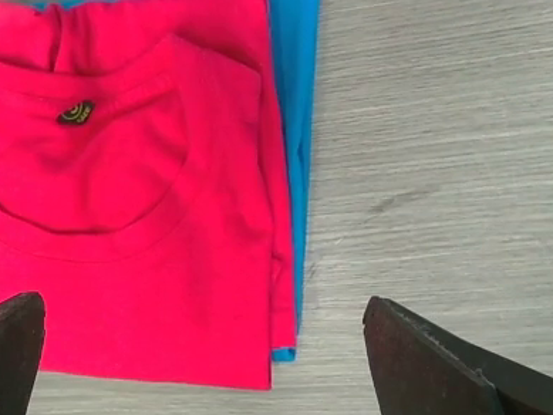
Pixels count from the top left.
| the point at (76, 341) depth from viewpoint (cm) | 32.7 |
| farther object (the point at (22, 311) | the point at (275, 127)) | point at (275, 127) |
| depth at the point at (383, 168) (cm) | 32.3 |
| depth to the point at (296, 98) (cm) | 30.3 |
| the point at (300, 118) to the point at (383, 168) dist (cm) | 5.7 |
